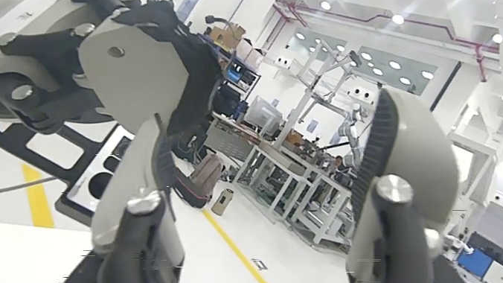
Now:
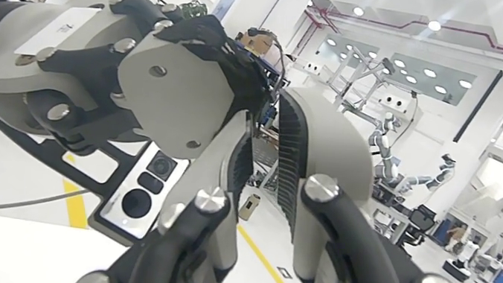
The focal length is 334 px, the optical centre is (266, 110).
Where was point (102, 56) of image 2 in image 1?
[63, 39]
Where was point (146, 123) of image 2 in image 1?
[107, 102]
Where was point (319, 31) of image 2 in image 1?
[288, 25]
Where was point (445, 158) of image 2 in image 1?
hidden
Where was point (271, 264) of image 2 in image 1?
[246, 256]
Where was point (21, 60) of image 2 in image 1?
out of view
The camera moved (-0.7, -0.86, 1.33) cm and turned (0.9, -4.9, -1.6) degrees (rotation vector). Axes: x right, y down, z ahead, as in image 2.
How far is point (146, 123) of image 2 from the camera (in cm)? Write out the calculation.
Match in image 1: (107, 102)
Lens distortion: small
Corrected for the turn = (107, 102) rotated by (-0.9, 4.9, 1.6) degrees = (141, 104)
Parallax in y = 104 - 123 = -19 px
Pixels from centre = 104 - 110 = -6 px
Depth = (focal length × move down - pixels from centre × move ahead) / parallax = (334 × (-0.86) - (-6) × 1.33) / (-19) = (-287.24 - (-7.98)) / (-19) = -279.26 / (-19) = 14.7 cm
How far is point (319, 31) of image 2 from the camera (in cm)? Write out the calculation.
Match in image 1: (288, 25)
Lens distortion: small
Corrected for the turn = (288, 25) rotated by (-0.9, 4.9, 1.6) degrees = (319, 31)
Parallax in x = 319 - 319 = 0 px, too small to triangulate
Estimated depth ≈ 781.4 cm
